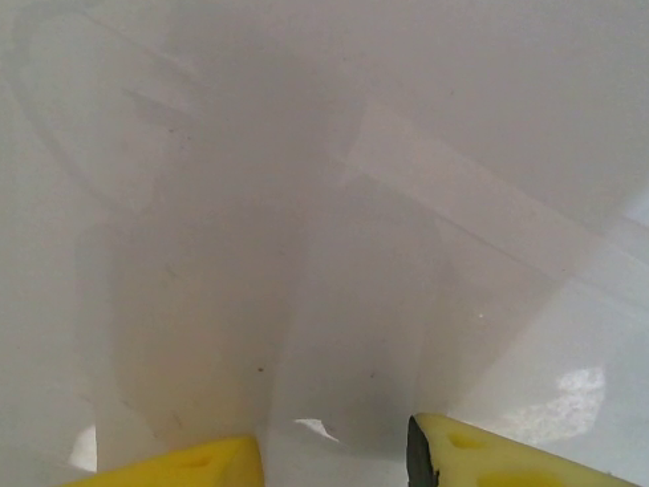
The point at x=514, y=303 sits 9.0 cm from the camera.
The point at x=409, y=0 appears at a camera distance of 7.5 cm.
The camera is separated from the point at x=159, y=97 by 7.4 cm.
Measured from the camera, the point at x=239, y=276 is 8.2 cm away.
Relative to the camera, the point at x=495, y=203 sits at a depth of 8.5 cm.
The point at x=647, y=143 lies at roughly 8.6 cm from the camera.
The point at x=345, y=102 has a depth from the camera of 7.8 cm.
